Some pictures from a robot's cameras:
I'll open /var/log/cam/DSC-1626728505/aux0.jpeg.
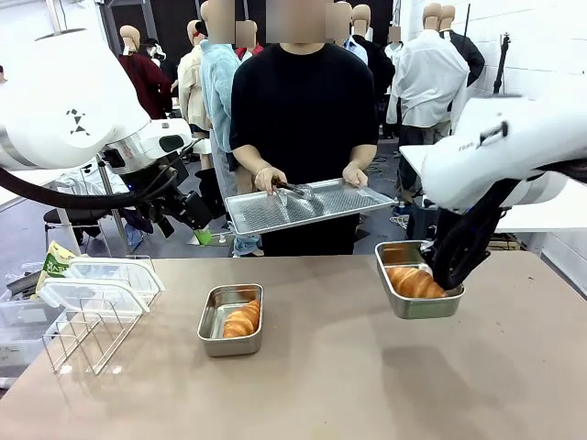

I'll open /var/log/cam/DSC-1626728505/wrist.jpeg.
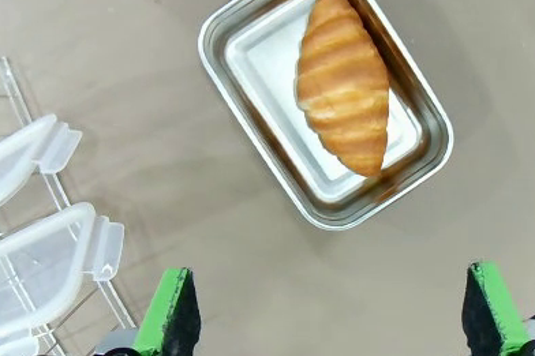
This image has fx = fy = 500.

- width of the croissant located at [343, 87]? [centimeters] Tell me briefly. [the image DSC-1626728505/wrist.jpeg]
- I'd estimate 7.0 cm.
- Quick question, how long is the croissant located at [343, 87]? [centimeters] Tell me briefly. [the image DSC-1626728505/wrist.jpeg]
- Around 11.9 cm long.
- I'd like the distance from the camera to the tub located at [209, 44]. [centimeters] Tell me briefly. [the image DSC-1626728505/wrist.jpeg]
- Estimated at 36.5 cm.
